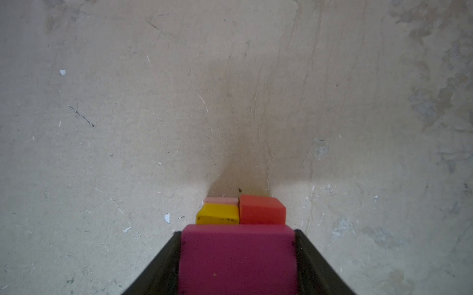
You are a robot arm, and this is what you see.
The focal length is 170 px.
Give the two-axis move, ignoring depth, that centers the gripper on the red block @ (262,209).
1.8cm right, then 0.5cm up.
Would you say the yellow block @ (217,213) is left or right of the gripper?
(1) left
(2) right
(1)
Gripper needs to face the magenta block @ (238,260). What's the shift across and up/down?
0.2cm right, then 0.3cm down.
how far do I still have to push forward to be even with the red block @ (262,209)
1.7cm.
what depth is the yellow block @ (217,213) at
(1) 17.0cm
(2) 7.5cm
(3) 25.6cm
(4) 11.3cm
(4)
